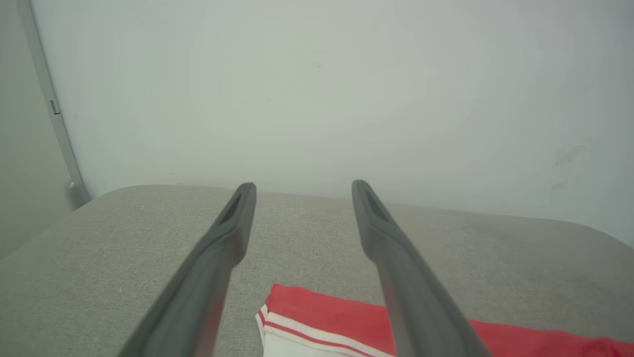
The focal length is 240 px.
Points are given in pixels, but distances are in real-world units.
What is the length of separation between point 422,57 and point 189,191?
59.0 cm

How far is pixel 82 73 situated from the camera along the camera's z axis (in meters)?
0.58

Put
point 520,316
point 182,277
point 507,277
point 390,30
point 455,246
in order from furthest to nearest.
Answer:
point 390,30 → point 455,246 → point 507,277 → point 520,316 → point 182,277

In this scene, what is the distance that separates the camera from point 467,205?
0.71m

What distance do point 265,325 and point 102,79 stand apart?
2.312 feet

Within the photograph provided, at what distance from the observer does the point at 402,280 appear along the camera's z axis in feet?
0.21

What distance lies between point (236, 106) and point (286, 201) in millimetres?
290

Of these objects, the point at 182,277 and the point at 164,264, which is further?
the point at 164,264

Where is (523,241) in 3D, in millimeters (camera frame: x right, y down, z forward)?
(373, 127, 424)

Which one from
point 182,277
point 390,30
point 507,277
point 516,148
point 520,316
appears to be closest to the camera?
point 182,277

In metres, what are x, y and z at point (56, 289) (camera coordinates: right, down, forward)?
(-0.292, 0.134, 0.255)

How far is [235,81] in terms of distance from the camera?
0.58 m

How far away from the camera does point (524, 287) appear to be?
1.040ft

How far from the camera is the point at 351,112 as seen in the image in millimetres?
607

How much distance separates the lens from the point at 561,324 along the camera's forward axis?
271 mm

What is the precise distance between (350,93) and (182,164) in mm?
495

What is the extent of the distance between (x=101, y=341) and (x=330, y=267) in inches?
9.70

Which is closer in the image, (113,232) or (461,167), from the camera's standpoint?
(113,232)

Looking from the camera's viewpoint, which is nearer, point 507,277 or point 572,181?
point 507,277

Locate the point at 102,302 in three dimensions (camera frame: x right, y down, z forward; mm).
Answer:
(-227, 141, 248)

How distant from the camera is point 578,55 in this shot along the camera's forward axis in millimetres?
548

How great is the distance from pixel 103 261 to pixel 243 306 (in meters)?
0.20

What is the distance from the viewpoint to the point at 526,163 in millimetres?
659
